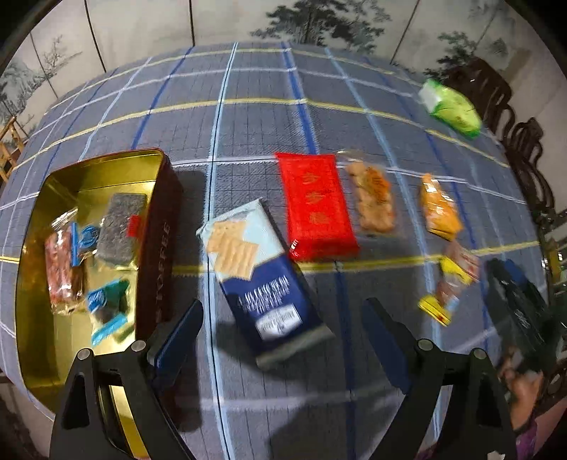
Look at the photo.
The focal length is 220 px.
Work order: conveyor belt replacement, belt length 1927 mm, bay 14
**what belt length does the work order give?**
1927 mm

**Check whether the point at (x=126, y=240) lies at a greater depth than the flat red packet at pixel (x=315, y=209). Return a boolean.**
false

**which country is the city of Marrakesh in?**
Marrakesh is in Morocco.

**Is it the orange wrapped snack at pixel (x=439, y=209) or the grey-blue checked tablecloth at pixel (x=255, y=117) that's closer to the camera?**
the orange wrapped snack

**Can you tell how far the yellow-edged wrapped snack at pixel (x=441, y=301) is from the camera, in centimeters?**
16.0 cm

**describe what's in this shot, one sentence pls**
A black two-fingered gripper hovers over a checked tablecloth with several wrapped snacks spread out on it and a gold-lined container on the left holding more small packets.

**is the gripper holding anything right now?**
No, nothing

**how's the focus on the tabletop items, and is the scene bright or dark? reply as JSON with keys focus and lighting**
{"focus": "mostly sharp", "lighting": "bright"}

